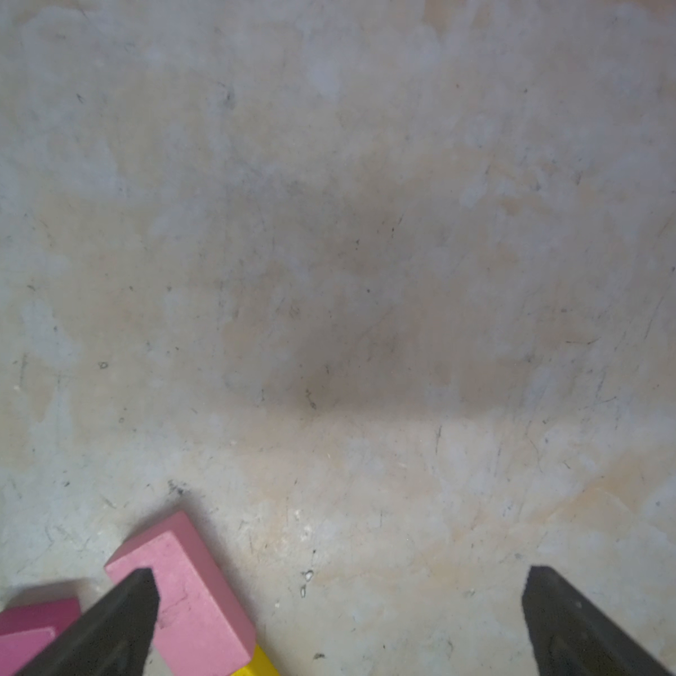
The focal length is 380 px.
Relative to the hand, does the pink block @ (196, 609) fall on the left or right? Reply in plain English.
left

Please report the up or down distance, in the wrist camera image, between the gripper's pointing line and the pink block @ (196, 609). In centimeters, please. Reply in plain English.
A correction of 5.4 cm down.

How far in front of the tool tip does the pink block @ (196, 609) sit along the gripper's axis, ignoring sideways offset, in centimeters? Reply in plain English.
Still 2.3 cm.

